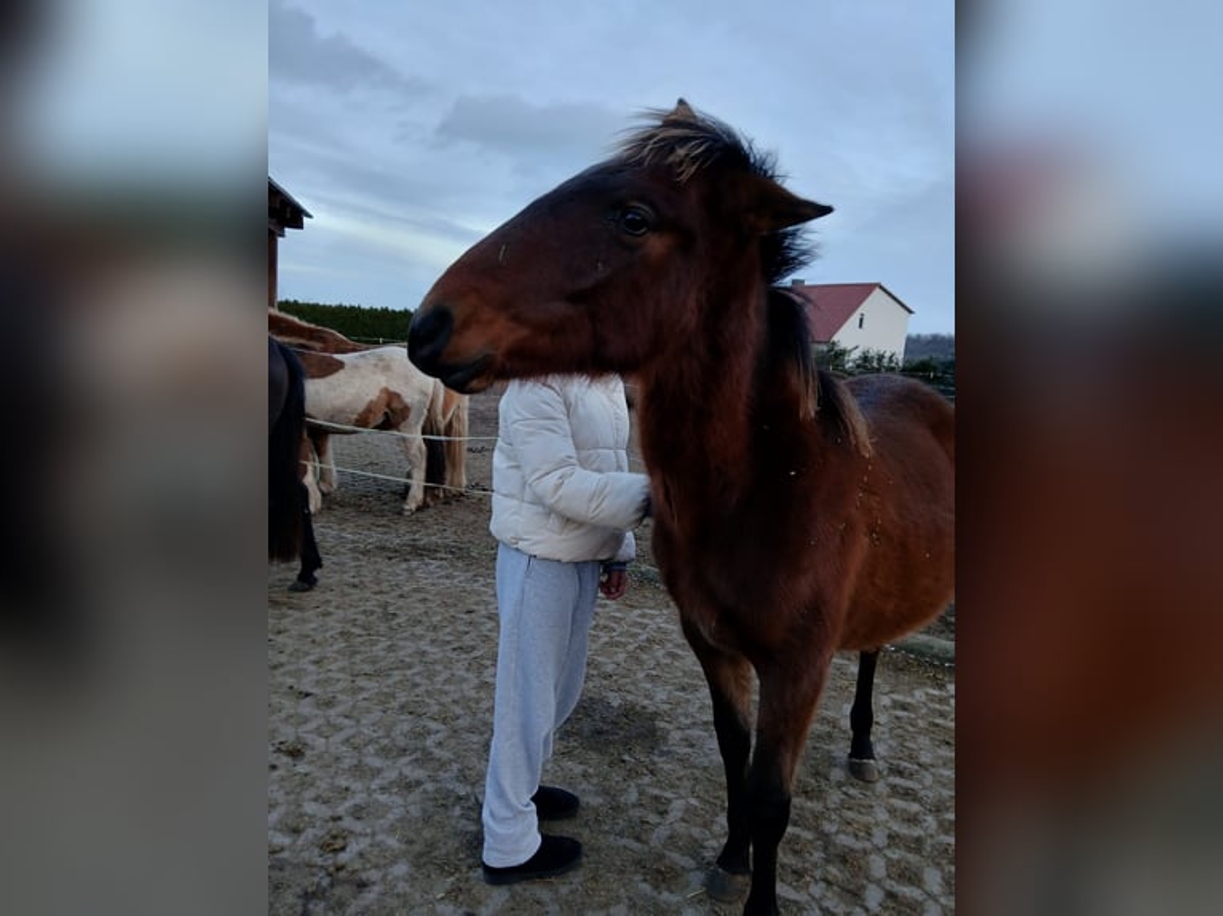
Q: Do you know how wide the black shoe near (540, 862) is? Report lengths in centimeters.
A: 11.3 cm
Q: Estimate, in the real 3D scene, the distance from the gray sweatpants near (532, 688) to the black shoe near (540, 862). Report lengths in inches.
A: 19.9 in
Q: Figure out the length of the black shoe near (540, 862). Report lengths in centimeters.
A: 27.1 cm
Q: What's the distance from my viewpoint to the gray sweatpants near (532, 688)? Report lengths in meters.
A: 2.107 m
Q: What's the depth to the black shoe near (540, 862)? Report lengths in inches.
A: 86.8 in
